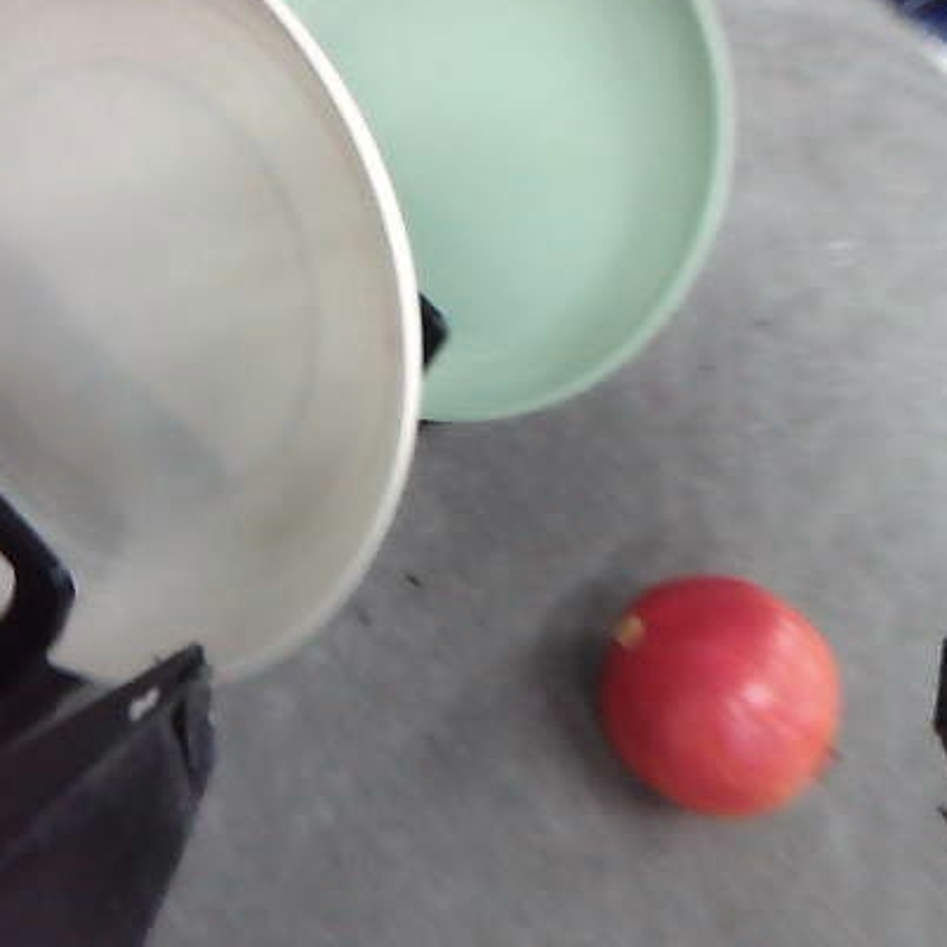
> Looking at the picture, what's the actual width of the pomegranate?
around 82 mm
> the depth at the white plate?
around 319 mm
